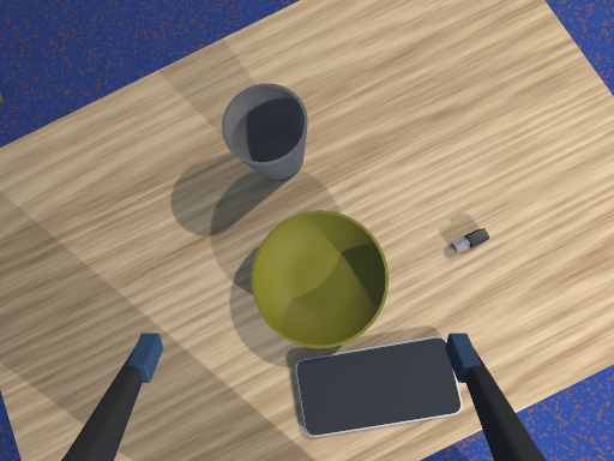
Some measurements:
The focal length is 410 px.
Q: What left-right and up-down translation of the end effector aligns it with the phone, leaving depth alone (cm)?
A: right: 6.9 cm, down: 21.8 cm
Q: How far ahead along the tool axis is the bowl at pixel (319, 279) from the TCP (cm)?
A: 22.3 cm
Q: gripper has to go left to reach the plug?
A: no
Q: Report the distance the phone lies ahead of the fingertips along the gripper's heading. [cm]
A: 14.7 cm
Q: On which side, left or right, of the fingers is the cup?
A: left
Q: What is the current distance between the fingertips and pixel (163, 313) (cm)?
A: 32.0 cm
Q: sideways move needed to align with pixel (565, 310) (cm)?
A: right: 25.4 cm
